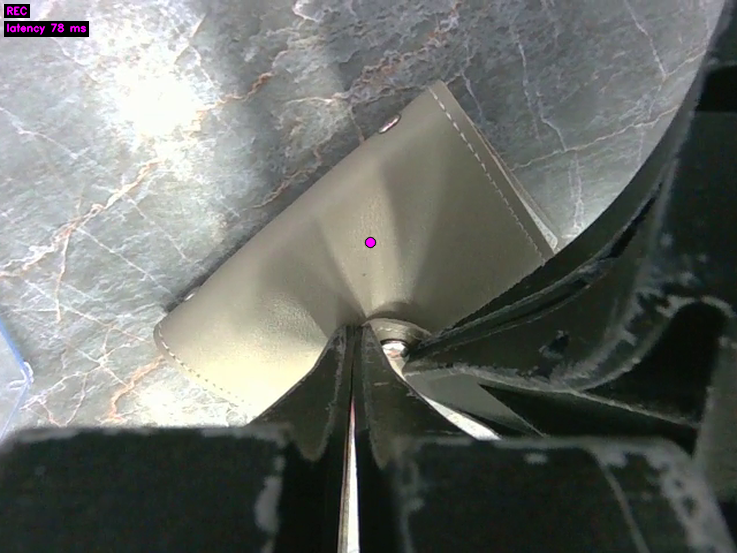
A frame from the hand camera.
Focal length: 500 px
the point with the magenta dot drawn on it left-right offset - right: 5 millimeters
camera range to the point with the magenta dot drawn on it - 136 millimeters
